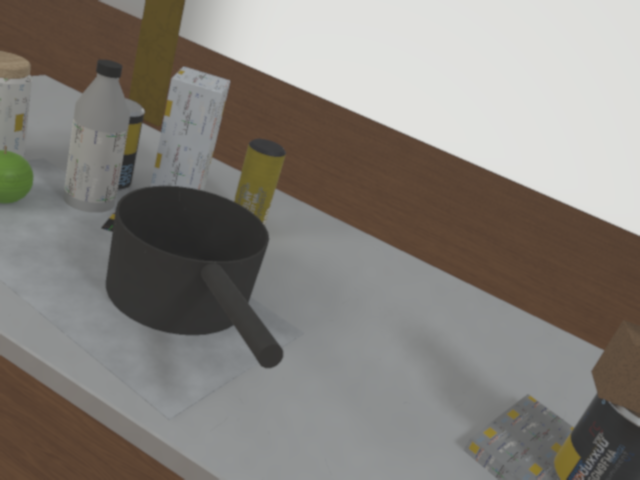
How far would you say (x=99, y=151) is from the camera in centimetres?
79.7

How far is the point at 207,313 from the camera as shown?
26.29 inches

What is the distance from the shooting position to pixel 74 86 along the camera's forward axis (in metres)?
3.842

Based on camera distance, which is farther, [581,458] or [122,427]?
[581,458]

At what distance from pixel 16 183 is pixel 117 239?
0.204 meters

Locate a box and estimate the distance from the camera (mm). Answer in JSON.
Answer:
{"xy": [189, 129], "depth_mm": 846}

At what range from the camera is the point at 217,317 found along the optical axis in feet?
2.229

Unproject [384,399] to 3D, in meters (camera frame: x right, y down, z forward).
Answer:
(0.070, 0.173, 0.682)

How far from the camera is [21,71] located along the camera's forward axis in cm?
81.4

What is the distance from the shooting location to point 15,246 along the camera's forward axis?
721 millimetres

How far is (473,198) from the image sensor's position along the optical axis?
167.68 inches

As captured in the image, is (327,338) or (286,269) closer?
(327,338)

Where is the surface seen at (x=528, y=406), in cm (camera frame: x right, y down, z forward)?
(23.9, 19.1, 72.0)

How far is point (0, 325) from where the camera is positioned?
606mm

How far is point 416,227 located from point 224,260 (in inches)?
110.03

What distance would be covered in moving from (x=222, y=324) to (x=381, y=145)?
4127 millimetres

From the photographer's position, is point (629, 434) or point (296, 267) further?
point (296, 267)

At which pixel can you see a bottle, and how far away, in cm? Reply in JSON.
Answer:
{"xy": [97, 142], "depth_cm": 79.0}

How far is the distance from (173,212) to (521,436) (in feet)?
1.560
